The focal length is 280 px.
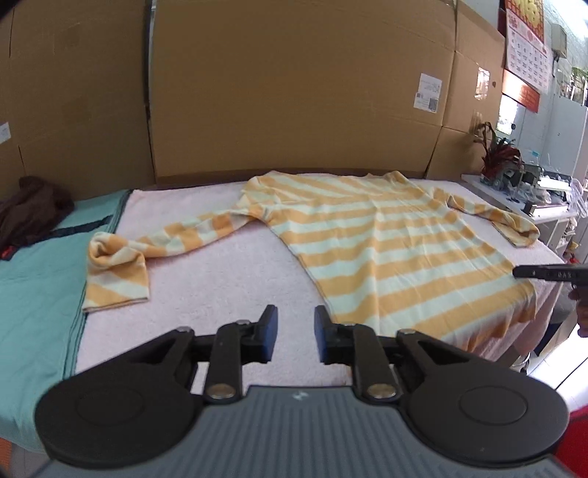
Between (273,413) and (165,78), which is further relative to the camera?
(165,78)

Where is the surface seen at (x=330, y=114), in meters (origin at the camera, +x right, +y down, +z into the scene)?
(0.058, -0.265, 0.514)

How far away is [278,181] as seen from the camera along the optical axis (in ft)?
1.689

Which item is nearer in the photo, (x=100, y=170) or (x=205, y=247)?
(x=205, y=247)

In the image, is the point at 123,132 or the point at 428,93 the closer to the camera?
the point at 123,132

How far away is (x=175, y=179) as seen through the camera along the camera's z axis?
0.499 m

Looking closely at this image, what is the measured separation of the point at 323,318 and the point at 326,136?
501 millimetres

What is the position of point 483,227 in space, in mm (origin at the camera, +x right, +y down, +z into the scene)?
(361, -35, 462)

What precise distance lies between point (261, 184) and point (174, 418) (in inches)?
18.86

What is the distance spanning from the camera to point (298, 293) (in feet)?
0.959

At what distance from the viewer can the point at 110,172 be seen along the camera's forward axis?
0.461 m

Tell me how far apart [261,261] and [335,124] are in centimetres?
35.6

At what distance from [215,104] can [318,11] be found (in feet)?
0.883

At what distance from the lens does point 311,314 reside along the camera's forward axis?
10.54 inches

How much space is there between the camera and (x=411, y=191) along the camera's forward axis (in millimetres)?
558

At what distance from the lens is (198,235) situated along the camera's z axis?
1.130ft

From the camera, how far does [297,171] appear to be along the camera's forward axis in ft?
1.891

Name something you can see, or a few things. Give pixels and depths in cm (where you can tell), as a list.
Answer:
- pink-towelled table (206, 279): 29.5 cm
- cardboard boxes (294, 92): 46.6 cm
- striped shirt (386, 257): 35.0 cm
- teal cloth (37, 294)
